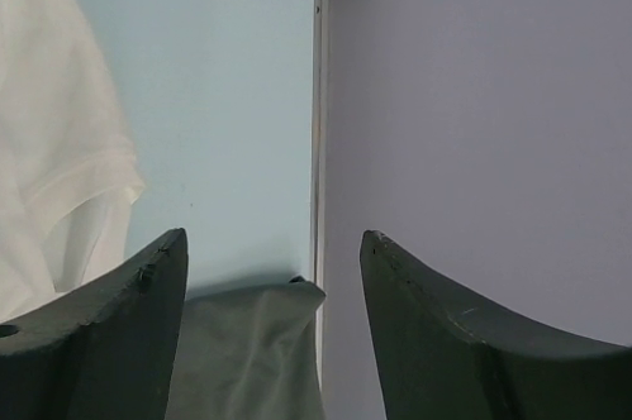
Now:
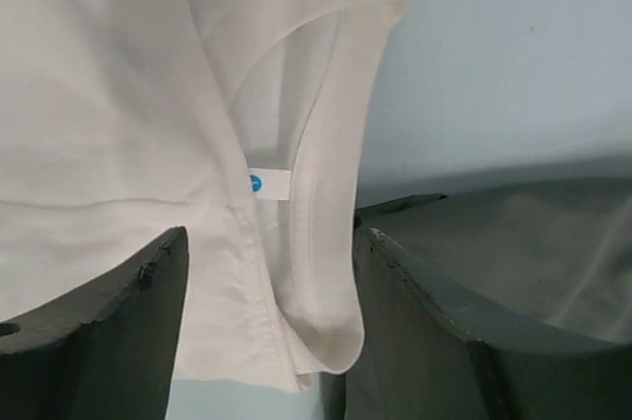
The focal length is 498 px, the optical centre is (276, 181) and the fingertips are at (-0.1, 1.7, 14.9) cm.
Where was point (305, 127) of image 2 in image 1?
[88, 262]
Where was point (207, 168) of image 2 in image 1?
[24, 295]
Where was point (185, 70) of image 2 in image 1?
[12, 229]
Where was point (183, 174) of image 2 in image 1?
[6, 301]
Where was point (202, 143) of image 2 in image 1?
[23, 277]
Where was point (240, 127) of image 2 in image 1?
[46, 265]
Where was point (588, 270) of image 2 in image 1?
[252, 345]
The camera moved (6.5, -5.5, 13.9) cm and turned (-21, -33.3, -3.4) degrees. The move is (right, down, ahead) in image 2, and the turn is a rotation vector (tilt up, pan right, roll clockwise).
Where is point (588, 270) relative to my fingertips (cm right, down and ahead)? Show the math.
In image 1: (252, 345)
Lens distortion: small
Without the rotation = (252, 345) rotated by (21, 33.3, 3.4) degrees = (560, 169)
Shift in y = 169 - 270 = -101 px
Pixels from centre = 169 - 181 = -12 px
Depth = (focal length * move down - pixels from centre * move ahead) / shift = (498 * (-5.5) - (-12) * 13.9) / (-101) = (-2739 - (-166.8)) / (-101) = -2572.2 / (-101) = 25.5 cm
Right of the camera ~ 16.2 cm
Down from the camera ~ 4.6 cm
Offset = (right, down, depth) - fingertips = (16.2, 4.6, 25.5) - (-0.1, 1.7, 14.9) = (16.3, 2.9, 10.6) cm
Would the fingertips close on that exact spot? no
